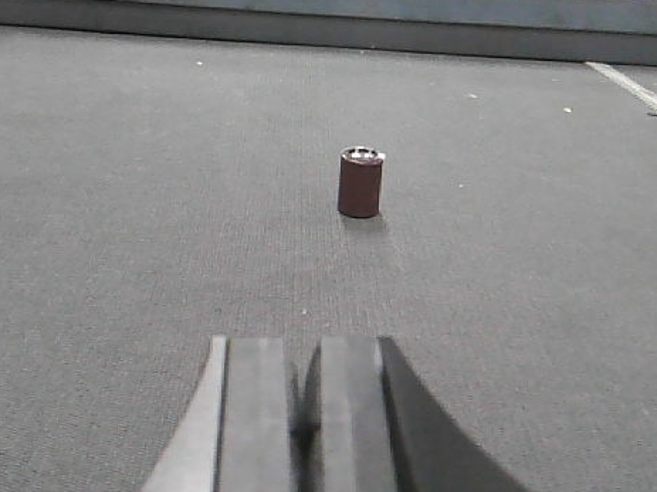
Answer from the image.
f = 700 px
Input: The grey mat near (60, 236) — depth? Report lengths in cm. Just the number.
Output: 43.0
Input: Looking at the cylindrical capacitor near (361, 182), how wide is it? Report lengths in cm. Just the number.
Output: 2.7
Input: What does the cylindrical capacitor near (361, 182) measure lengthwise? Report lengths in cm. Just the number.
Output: 4.8
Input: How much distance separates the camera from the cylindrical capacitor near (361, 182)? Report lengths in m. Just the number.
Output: 0.467
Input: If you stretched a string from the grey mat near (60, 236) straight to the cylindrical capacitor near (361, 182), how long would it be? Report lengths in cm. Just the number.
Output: 19.4
